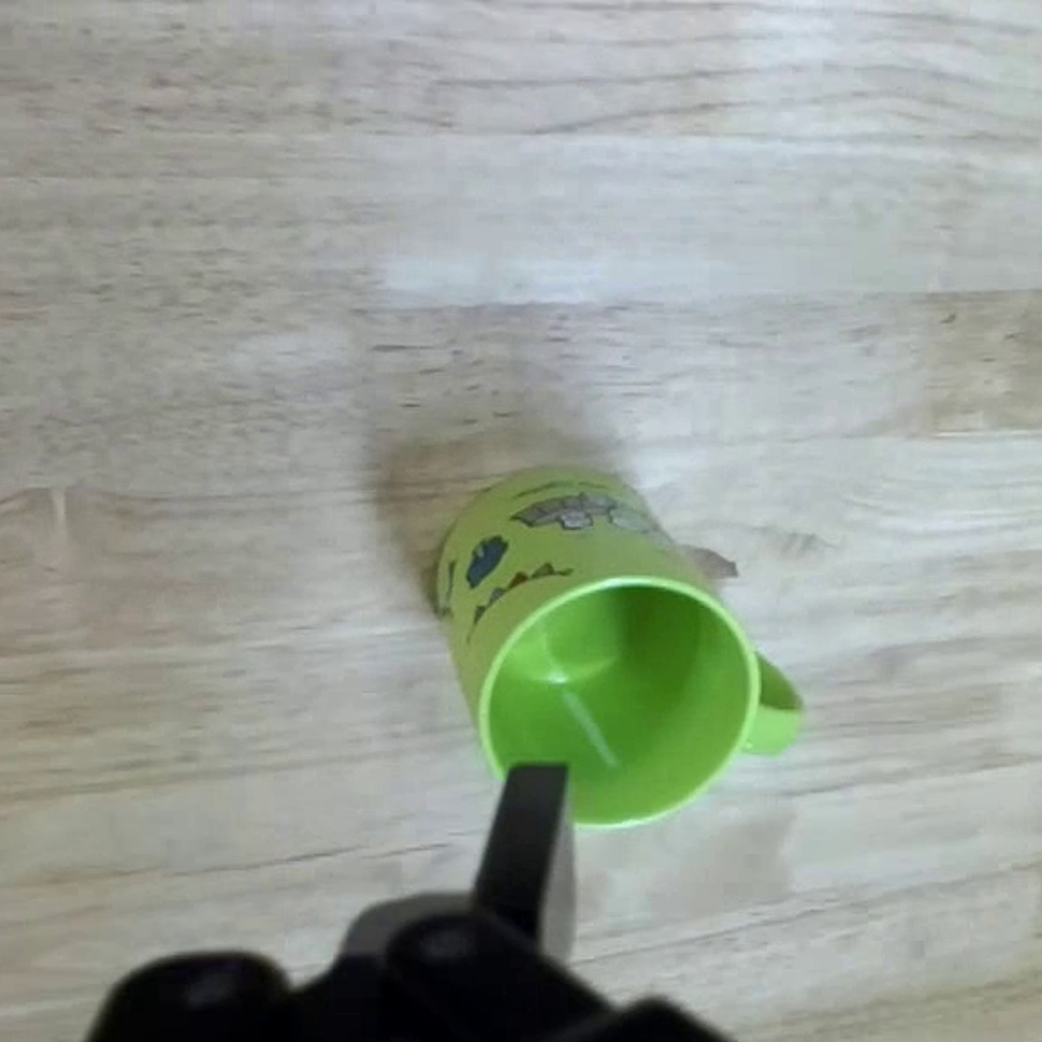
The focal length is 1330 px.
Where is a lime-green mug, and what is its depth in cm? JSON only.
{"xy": [619, 681], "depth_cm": 47.2}
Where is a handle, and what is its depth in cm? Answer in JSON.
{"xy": [773, 729], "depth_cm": 43.4}
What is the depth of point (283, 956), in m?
0.511
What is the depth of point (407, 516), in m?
0.445
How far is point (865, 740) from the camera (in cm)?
54.8
